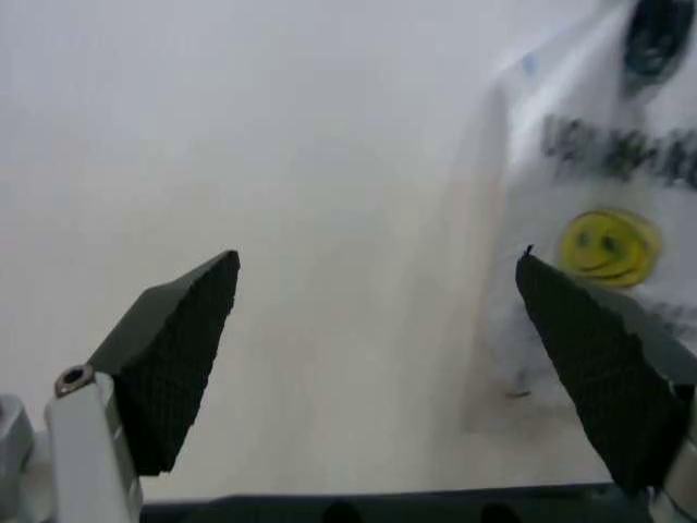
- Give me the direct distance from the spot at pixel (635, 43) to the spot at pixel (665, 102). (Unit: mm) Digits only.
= 61
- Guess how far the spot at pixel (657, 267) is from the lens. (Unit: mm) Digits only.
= 402
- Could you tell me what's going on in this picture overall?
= A gripper with two dark, textured fingers is held open over a pale, mostly empty surface. Off to one side lies a white plastic bag with dark lettering and a yellow smiley face, and the view is a little blurry. A dark strip runs along the bottom edge.
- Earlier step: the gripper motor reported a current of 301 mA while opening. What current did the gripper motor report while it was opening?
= The gripper motor reported a current of 301 mA.
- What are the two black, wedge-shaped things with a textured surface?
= They are the fingers of the gripper.
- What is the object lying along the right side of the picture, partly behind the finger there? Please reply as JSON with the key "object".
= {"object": "plastic bag"}
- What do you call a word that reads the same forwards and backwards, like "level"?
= A word like that is called a palindrome.
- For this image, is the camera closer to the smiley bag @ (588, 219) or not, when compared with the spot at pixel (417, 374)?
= Yes
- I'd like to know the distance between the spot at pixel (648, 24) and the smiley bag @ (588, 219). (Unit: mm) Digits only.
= 150
